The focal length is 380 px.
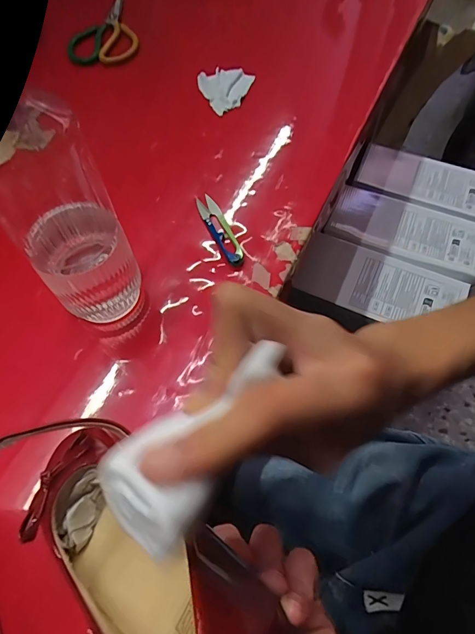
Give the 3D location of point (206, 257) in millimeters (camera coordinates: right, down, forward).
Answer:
(-32, -61, 389)

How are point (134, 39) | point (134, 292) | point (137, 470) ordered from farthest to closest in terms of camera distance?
1. point (134, 39)
2. point (134, 292)
3. point (137, 470)

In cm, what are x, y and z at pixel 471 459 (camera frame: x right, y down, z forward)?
(25.1, 15.3, 40.7)

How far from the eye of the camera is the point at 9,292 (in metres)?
0.359

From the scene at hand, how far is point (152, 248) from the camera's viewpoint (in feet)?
1.274

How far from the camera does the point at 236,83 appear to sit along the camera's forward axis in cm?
47.2

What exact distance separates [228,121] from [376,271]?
1.027 ft

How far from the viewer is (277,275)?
1.233 ft

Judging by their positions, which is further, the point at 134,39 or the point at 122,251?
the point at 134,39

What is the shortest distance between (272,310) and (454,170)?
0.672m

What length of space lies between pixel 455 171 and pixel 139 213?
0.568m

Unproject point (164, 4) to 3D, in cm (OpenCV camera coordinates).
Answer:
(-13.0, -56.2, 68.3)

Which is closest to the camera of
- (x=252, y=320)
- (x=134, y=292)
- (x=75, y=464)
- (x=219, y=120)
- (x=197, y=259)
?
(x=252, y=320)

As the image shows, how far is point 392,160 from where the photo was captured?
0.699m

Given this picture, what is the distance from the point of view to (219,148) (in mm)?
446

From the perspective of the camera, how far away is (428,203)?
2.132ft

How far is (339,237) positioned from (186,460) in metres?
0.562

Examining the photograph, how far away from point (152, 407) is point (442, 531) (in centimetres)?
28.0

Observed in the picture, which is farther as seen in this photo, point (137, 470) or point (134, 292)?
point (134, 292)

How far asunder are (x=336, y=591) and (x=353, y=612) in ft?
0.069

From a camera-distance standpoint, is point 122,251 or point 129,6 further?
point 129,6

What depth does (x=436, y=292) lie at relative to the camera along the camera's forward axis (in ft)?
1.888

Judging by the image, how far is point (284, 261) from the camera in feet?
1.260
